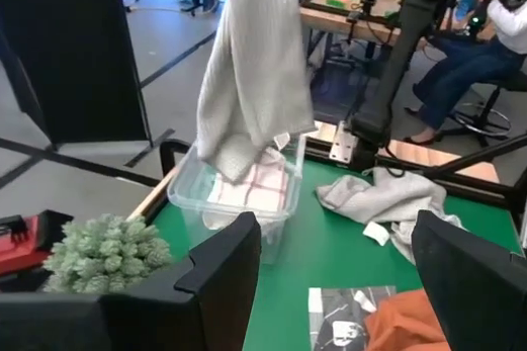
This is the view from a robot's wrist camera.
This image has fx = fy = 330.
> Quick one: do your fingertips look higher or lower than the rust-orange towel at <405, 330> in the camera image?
higher
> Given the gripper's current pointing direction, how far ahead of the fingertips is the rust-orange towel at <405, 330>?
approx. 23.4 cm
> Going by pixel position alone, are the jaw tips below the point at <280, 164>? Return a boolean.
true
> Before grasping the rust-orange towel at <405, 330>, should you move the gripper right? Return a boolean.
true
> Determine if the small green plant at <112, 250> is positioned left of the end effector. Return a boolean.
true
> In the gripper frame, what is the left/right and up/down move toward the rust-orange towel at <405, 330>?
right: 11.9 cm, then down: 28.5 cm
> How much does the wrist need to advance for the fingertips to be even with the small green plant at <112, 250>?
approx. 23.7 cm
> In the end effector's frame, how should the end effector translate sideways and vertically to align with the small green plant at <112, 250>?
left: 24.3 cm, then down: 16.6 cm
